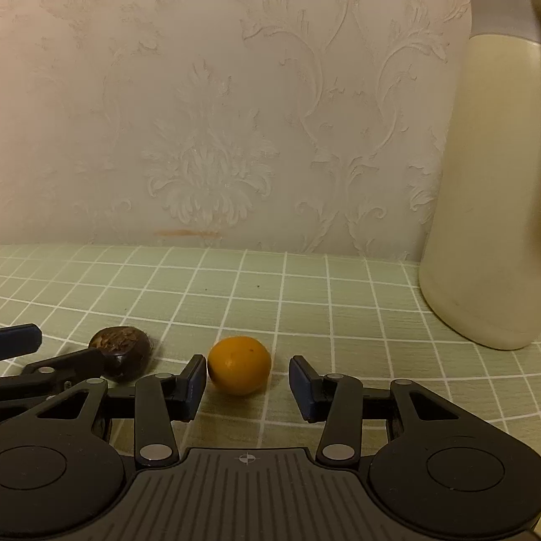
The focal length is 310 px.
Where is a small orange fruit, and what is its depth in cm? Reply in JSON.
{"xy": [239, 371], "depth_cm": 15.2}
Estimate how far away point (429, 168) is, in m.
0.243
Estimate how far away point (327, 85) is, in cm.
22.2
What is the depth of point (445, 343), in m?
0.190
